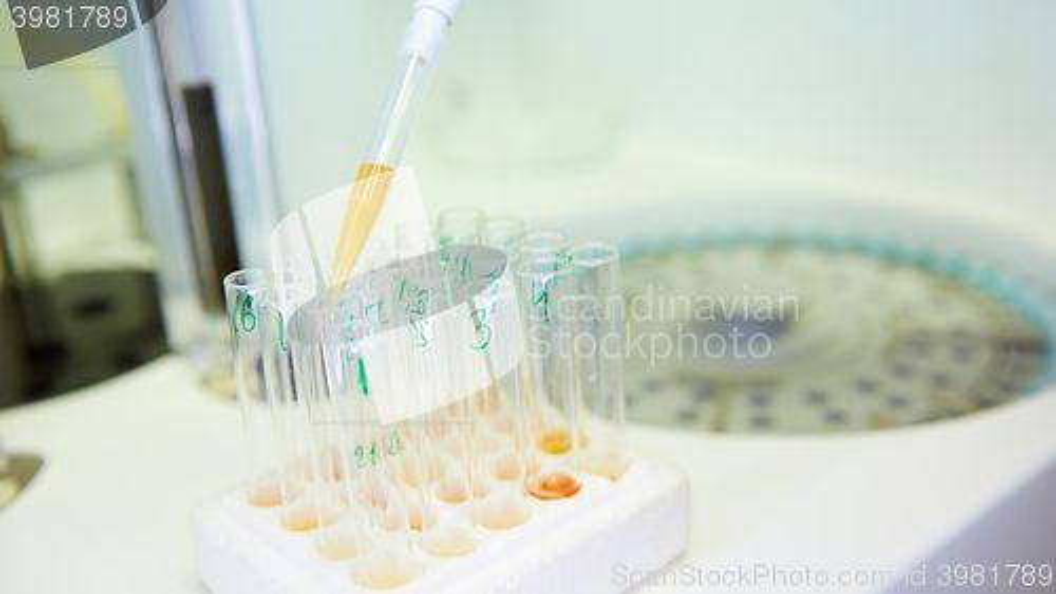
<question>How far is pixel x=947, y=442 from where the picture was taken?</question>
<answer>around 475 millimeters</answer>
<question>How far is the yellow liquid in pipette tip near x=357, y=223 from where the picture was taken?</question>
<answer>around 388 millimeters</answer>
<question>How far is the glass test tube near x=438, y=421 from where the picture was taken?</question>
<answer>around 406 millimeters</answer>
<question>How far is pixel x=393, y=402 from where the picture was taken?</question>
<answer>around 388 millimeters</answer>
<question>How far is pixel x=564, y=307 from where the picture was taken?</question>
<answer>around 416 millimeters</answer>
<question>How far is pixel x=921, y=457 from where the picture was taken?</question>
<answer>around 466 millimeters</answer>
